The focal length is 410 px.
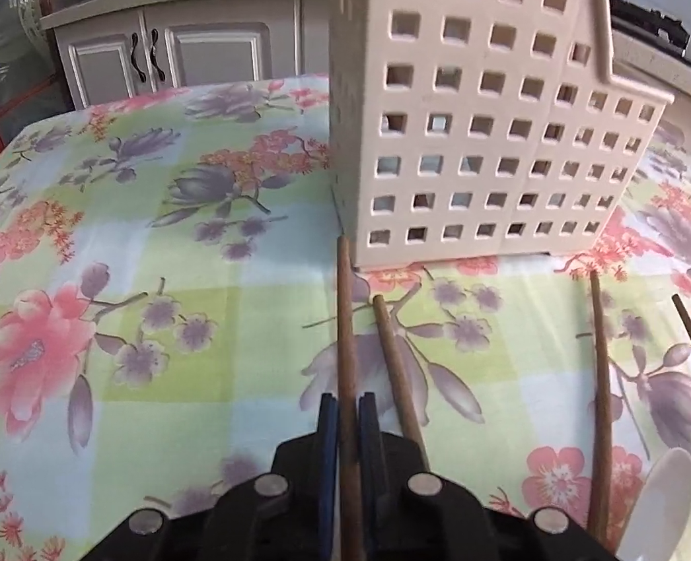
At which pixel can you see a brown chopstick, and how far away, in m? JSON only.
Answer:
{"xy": [346, 322], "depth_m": 0.156}

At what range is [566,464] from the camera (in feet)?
0.426

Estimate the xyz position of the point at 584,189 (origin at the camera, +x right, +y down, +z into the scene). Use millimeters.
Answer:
(113, -45, 167)

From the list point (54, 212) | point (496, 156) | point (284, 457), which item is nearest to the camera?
point (284, 457)

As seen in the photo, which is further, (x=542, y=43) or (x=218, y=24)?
(x=218, y=24)

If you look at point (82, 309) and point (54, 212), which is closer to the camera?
point (82, 309)

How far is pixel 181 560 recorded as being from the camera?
0.061 meters

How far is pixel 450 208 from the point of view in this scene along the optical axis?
16.8 centimetres

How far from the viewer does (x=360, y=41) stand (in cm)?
11.3

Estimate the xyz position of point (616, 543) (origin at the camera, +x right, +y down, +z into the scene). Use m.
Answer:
(0.104, 0.098, 0.105)

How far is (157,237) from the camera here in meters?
0.207

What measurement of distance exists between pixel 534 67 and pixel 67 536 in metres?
0.240

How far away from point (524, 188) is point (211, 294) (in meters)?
0.148

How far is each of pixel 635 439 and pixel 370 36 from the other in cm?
18.7

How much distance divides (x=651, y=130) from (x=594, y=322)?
0.101 m

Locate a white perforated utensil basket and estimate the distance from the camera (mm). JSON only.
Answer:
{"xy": [482, 123], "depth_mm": 140}

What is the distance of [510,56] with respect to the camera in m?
0.116

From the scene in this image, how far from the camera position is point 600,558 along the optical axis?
0.160 ft

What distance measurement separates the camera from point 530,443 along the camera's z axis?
0.136 meters
